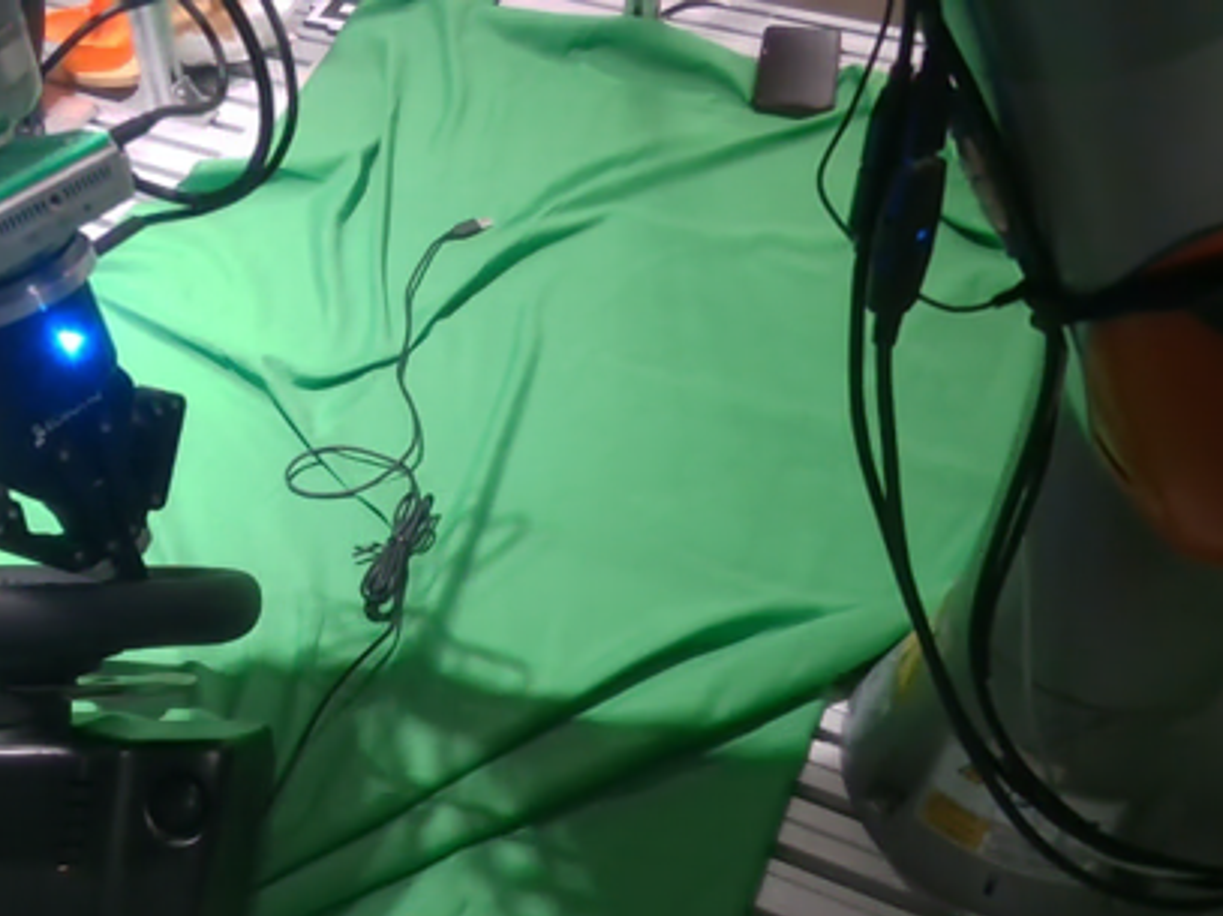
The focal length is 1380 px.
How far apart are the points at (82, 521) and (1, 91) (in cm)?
19.9
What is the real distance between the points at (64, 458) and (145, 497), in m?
0.062
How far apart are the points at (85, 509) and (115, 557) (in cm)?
3.7
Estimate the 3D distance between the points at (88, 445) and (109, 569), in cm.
6.5
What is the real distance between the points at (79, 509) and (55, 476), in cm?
2.0
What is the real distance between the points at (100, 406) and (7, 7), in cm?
18.4
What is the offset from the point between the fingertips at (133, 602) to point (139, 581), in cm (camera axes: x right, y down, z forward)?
0.5, -1.1, -0.9
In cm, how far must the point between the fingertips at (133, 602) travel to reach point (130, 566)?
2.2
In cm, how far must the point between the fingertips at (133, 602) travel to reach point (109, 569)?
3.2
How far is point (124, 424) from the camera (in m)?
0.656
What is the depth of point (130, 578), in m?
0.694
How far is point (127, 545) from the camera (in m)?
0.675
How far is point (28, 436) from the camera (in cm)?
61.6
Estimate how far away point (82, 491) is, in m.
0.638
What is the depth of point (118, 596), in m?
0.682
